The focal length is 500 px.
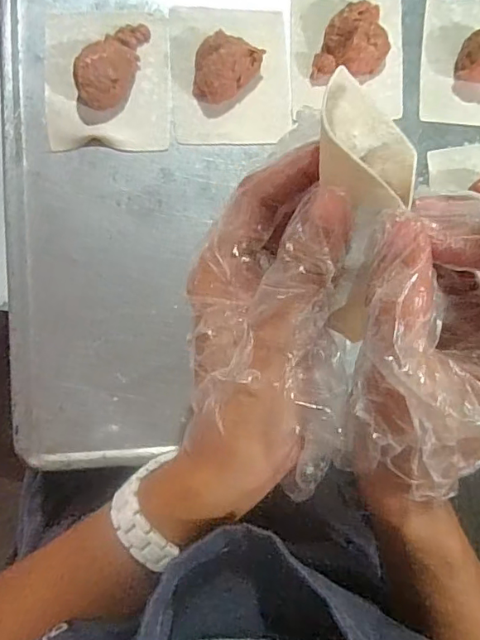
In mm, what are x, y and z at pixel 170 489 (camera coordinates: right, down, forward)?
(-28, 69, 211)

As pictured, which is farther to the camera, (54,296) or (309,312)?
(54,296)

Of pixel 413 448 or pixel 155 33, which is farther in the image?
pixel 155 33

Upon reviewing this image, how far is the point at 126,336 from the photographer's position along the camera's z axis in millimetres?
318

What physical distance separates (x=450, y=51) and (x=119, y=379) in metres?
0.30

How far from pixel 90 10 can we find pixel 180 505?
0.947 ft

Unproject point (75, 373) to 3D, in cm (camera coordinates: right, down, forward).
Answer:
(-10.0, 3.2, 31.4)

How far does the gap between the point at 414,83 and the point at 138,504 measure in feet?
0.99

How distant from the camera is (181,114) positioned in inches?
12.24

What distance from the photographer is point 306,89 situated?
0.31 m

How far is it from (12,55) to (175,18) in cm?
10.1

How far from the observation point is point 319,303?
0.17m

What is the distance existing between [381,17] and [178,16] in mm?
131

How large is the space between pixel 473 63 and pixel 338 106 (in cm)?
20.2

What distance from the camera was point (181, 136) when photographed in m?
0.31

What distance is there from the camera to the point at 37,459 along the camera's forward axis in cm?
31.1

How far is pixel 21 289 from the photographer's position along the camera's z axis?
0.31 m

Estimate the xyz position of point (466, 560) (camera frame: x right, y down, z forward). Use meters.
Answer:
(0.101, 0.107, 0.226)

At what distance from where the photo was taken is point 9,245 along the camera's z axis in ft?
1.00

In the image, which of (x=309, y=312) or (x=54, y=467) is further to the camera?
(x=54, y=467)

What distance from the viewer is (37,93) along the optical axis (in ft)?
0.99
